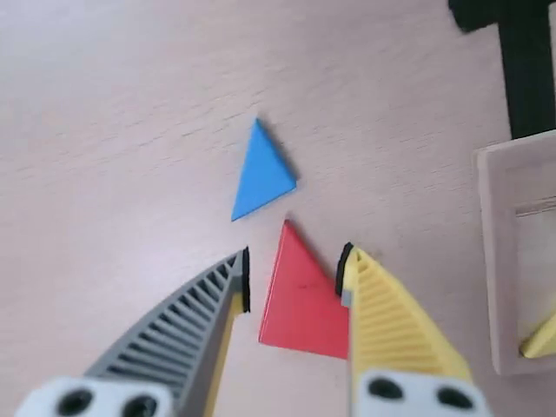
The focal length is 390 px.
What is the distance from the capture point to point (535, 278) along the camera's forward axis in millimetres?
190

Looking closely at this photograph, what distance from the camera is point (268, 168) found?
0.173 meters

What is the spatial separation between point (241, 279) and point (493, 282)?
136mm

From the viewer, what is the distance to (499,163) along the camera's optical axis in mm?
166

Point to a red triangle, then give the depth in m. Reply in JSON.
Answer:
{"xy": [304, 294], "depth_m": 0.193}

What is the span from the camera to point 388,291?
10.7 centimetres

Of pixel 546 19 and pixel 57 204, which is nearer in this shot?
pixel 546 19

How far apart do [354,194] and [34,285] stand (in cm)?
17.0

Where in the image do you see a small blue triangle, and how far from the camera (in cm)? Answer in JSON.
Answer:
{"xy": [260, 174], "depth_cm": 17.5}

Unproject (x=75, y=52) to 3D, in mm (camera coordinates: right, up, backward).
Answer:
(-79, 62, -162)

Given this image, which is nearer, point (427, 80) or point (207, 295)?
point (207, 295)

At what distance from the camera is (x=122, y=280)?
0.663 ft

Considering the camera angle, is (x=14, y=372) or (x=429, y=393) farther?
(x=14, y=372)

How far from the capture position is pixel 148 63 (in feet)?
0.533

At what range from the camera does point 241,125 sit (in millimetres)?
169

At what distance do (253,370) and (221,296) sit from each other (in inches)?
5.25

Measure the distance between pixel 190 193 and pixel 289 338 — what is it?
0.293 ft

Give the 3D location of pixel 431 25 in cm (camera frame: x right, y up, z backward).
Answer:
(6.2, 6.8, -15.1)

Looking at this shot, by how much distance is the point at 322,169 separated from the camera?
17.5 centimetres
